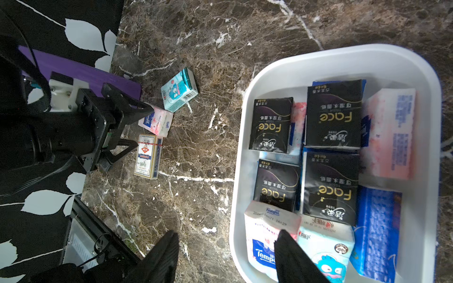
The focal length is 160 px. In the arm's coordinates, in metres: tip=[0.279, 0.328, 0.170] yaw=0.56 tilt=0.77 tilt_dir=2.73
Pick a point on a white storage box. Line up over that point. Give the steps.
White storage box: pixel (390, 67)
Spot straight below the gripper: (262, 209)
Gap right in the image ≈ 0.118 m
Gap up in the image ≈ 0.126 m
Image right, in the arm's axes = (cos(yaw), sin(yaw)) = (cos(0.56), sin(0.56)) = (0.847, 0.531)
Image up, in the arm's axes = (-sin(yaw), cos(yaw)) = (-0.531, 0.847)
Move = gap right × image right + gap up × image up = 0.118 × (0.847, 0.531) + 0.126 × (-0.531, 0.847) = (0.033, 0.169) m
New position = tip + move = (0.279, 0.328) + (0.033, 0.169) = (0.312, 0.497) m
Length of the move = √(0.033² + 0.169²) = 0.172 m
Lined up already (within 0.02 m)? 0.172 ≥ 0.02, so no
